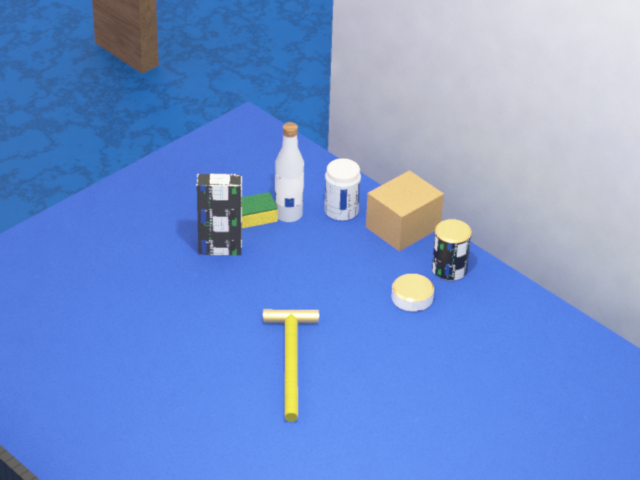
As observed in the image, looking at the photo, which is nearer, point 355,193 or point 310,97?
point 355,193

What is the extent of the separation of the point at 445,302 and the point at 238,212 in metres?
0.46

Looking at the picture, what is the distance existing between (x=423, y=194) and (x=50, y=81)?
7.238 feet

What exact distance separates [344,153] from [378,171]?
0.390ft

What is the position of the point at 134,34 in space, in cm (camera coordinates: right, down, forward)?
(-58.5, -64.9, 558.3)

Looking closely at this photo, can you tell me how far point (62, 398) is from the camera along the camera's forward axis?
3.37m

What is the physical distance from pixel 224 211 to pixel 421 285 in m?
0.43

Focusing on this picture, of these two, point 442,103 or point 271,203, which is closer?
point 271,203

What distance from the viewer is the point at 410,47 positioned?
13.367 ft

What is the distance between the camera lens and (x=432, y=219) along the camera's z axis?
3756mm

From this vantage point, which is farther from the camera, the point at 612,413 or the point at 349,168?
the point at 349,168

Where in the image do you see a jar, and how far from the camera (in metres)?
(342,189), 3.745 metres

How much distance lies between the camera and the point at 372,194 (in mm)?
3727

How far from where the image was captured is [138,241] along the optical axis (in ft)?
12.26

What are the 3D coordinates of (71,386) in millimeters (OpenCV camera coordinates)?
(-477, 282, 3399)

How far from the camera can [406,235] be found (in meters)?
3.72

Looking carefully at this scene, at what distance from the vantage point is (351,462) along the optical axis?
326.6 cm

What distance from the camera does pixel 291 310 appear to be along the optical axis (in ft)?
11.63
